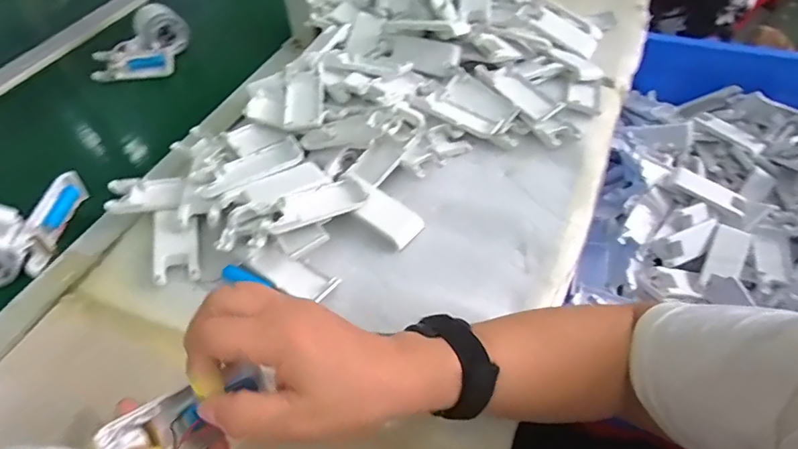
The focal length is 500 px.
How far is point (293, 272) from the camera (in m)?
0.449
